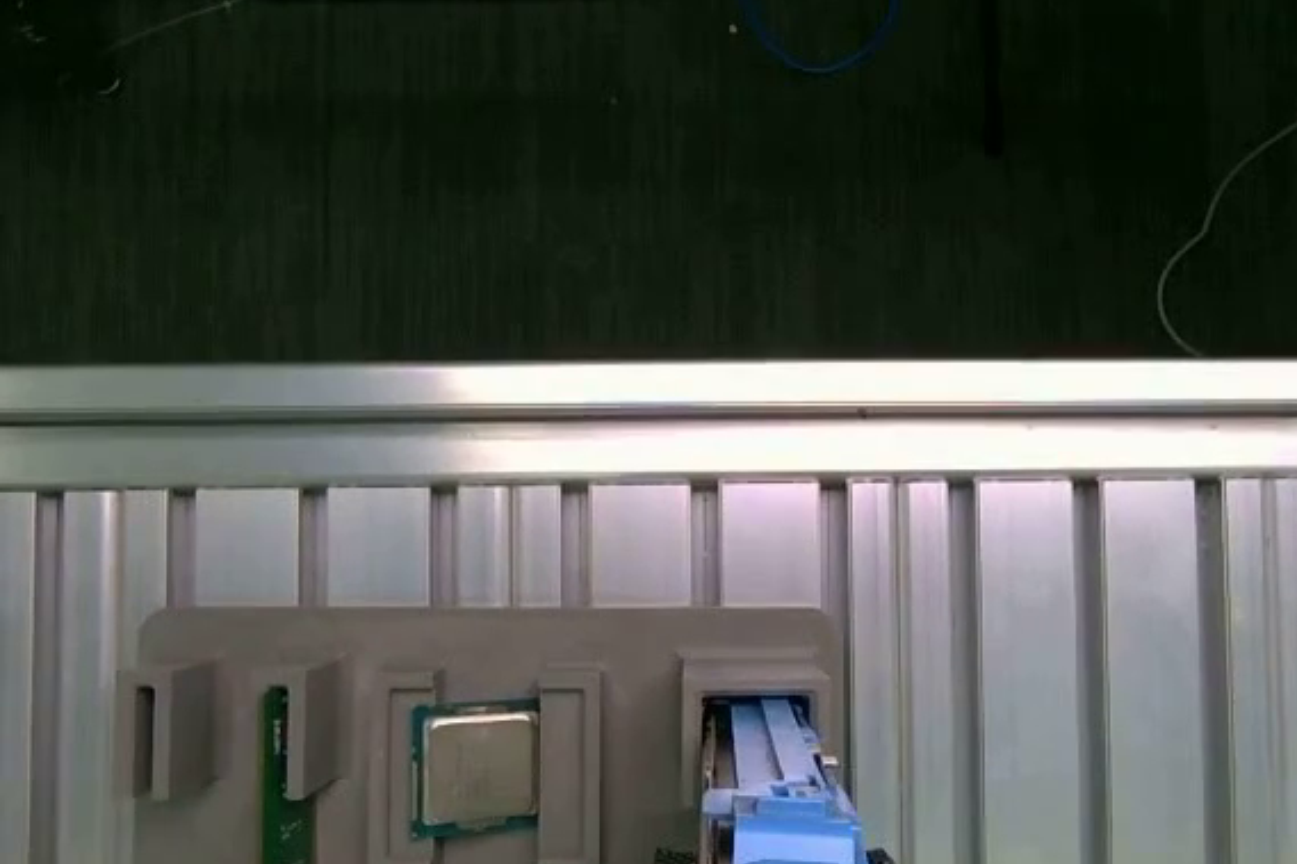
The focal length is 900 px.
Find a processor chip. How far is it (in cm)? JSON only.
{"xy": [472, 751], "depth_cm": 25.4}
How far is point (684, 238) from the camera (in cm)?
109.0
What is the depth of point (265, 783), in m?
0.24
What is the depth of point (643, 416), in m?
0.28
